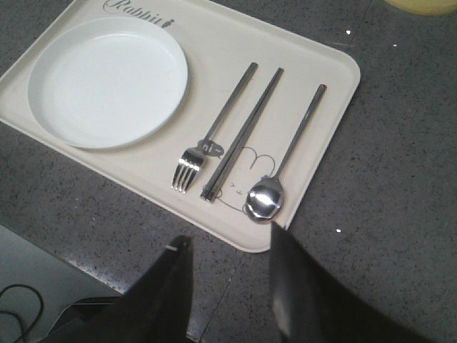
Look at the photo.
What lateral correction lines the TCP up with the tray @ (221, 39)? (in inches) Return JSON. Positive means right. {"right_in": -0.5}
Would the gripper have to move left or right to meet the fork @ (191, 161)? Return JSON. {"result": "left"}
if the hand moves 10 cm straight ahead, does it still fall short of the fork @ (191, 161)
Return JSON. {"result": true}
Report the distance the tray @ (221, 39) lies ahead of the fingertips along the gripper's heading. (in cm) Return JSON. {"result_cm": 37.5}
